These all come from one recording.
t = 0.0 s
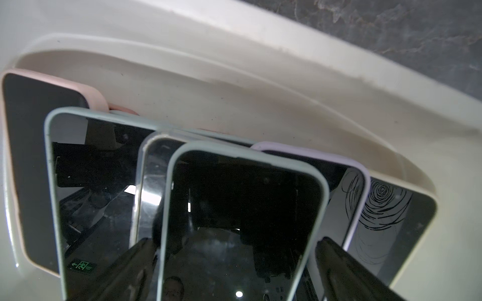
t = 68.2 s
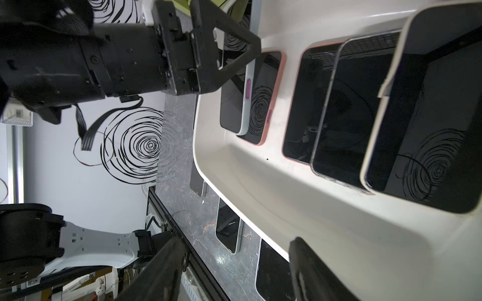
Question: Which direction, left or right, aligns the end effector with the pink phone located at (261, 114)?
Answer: right

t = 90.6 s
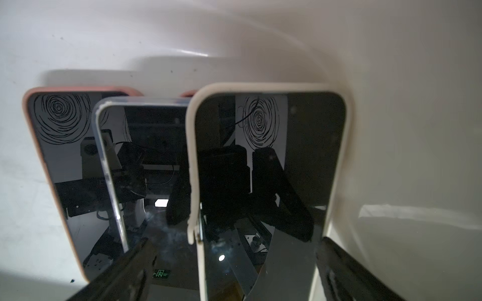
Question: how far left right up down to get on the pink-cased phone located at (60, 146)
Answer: left: 11 centimeters, up: 4 centimeters

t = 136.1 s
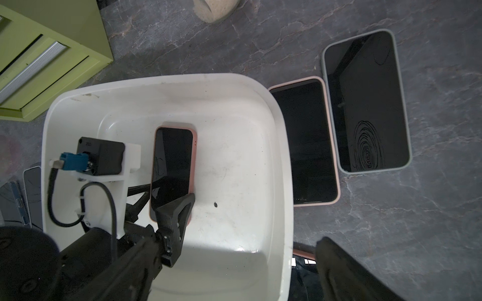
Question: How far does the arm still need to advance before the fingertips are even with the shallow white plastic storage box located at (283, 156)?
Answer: around 8 centimeters

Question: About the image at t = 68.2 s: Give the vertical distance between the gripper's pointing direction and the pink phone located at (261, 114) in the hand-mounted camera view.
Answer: up: 1 centimeter

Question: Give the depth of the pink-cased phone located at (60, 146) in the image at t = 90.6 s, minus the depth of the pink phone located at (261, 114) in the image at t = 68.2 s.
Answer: -18 centimeters

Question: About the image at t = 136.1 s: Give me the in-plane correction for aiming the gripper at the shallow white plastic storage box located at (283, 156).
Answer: right: 4 centimeters, up: 1 centimeter

